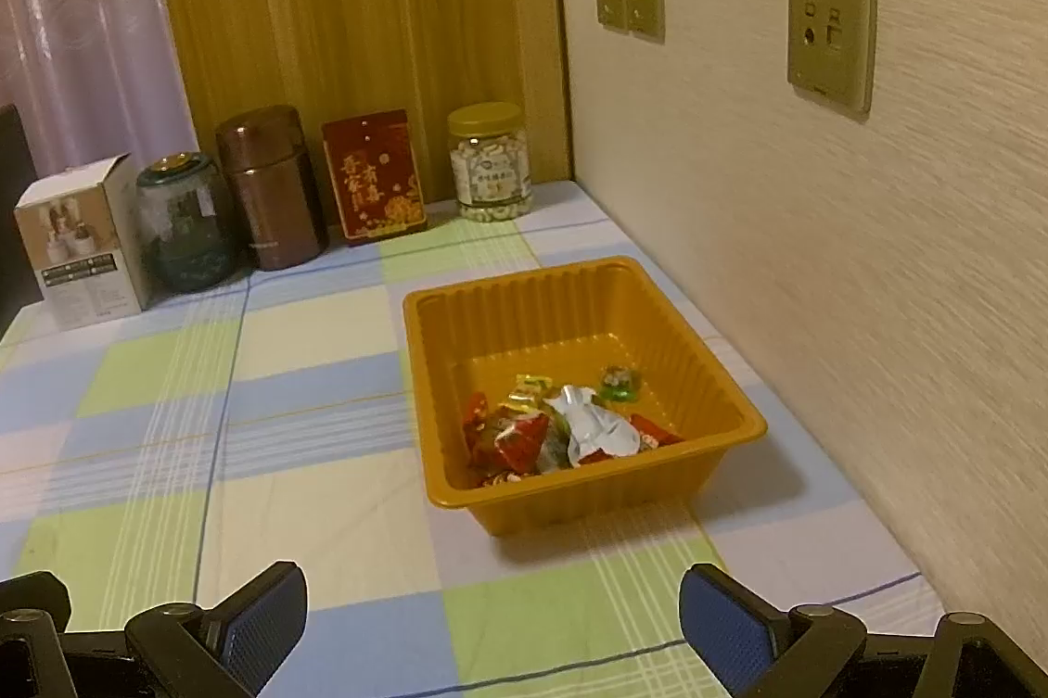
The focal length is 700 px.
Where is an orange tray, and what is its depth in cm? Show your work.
Pixel: (708, 360)
Edges: (419, 422), (722, 364)
Size in pixels = √((722 - 419)² + (422 - 364)²) = 309 px
Actual size ≈ 21.4 cm
Depth = focal length · actual size / size in pixels = 700 · 21.4 / 309 = 48.5 cm
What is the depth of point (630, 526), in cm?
44.9
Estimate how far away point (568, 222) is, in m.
0.842
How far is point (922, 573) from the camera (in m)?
0.378
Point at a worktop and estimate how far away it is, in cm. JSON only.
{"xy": [310, 452], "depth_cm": 55.0}
